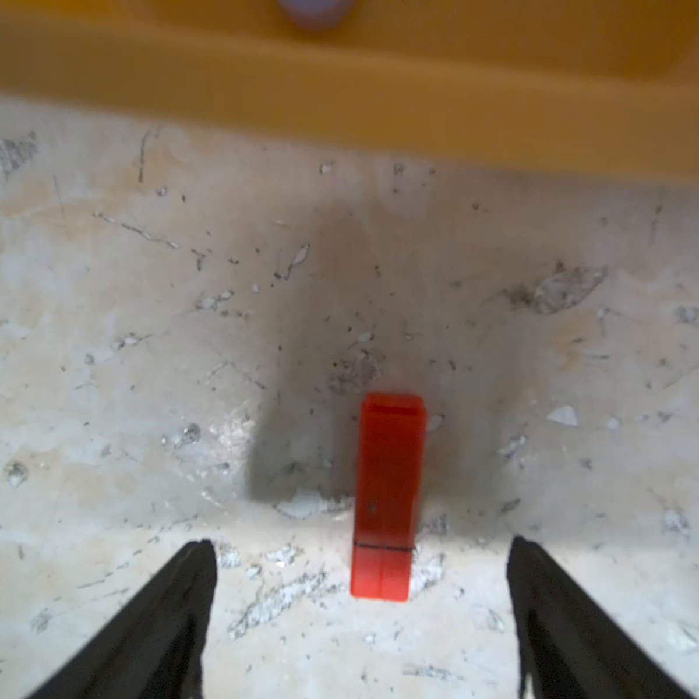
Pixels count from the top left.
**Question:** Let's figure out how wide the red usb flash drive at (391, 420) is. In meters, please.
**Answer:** I'd estimate 0.016 m.

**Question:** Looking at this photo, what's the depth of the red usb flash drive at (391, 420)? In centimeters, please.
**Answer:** Around 9.8 cm.

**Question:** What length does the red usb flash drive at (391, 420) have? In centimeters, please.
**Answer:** Best guess, 5.4 cm.

